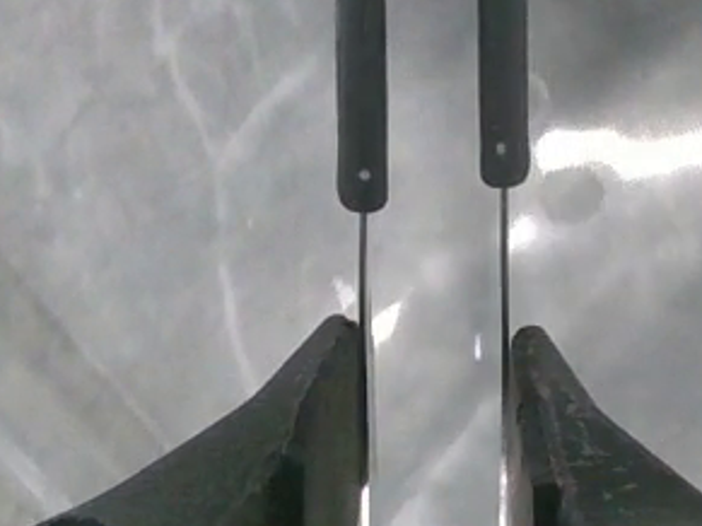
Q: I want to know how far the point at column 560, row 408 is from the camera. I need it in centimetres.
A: 10.5 centimetres from the camera.
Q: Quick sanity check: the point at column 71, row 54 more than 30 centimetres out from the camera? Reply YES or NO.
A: NO
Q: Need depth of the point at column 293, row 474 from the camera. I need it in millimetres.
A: Estimated at 92 millimetres.
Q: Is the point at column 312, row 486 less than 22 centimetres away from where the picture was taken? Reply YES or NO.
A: YES
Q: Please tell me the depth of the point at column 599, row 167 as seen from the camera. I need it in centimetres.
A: Its depth is about 18.4 centimetres.
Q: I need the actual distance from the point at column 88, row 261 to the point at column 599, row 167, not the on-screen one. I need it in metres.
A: My estimate is 0.101 metres.
